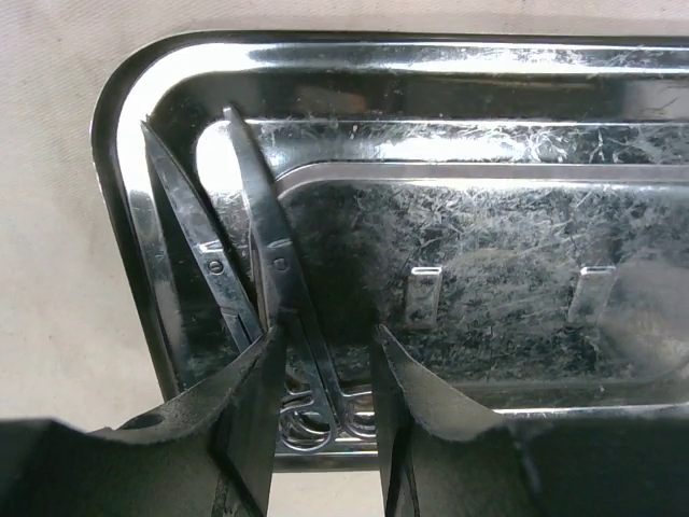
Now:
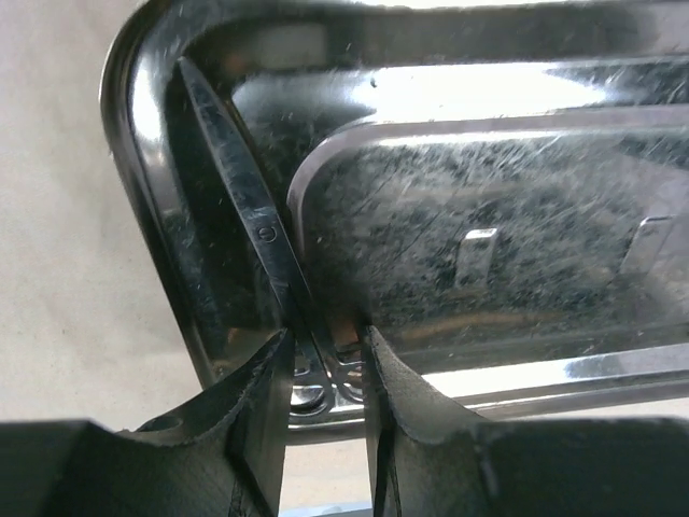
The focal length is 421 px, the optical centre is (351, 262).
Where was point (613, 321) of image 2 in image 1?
[568, 377]
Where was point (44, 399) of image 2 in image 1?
[27, 400]
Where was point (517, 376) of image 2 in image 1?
hidden
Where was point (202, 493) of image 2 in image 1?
on the gripper
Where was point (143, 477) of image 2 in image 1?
on the gripper
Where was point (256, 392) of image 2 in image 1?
on the gripper
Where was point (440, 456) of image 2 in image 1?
on the gripper
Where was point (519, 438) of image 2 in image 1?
on the gripper
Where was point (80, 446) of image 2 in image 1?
on the gripper
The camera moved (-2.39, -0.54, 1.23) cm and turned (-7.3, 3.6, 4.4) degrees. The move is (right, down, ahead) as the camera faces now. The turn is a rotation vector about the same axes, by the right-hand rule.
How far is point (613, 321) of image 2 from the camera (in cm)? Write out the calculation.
Match in image 1: (568, 377)
Lens distortion: small
Corrected for the turn = (568, 377) rotated by (7.3, -3.6, -4.4) degrees = (537, 304)
Parallax in x = 537 - 613 = -76 px
Pixels from centre = 537 - 351 = 186 px
Depth = (focal length * move right - pixels from centre * move ahead) / parallax = (421 * (-2.39) - 186 * 1.23) / (-76) = (-1006.19 - 228.78) / (-76) = -1234.97 / (-76) = 16.2 cm
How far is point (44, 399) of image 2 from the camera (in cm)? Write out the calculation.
Match in image 1: (27, 400)
Lens distortion: small
Corrected for the turn = (27, 400) rotated by (7.3, -3.6, -4.4) degrees = (6, 373)
Parallax in x = 6 - 44 = -38 px
Pixels from centre = 6 - 351 = -345 px
Depth = (focal length * move right - pixels from centre * move ahead) / parallax = (421 * (-2.39) - (-345) * 1.23) / (-38) = (-1006.19 - (-424.35)) / (-38) = -581.84 / (-38) = 15.3 cm
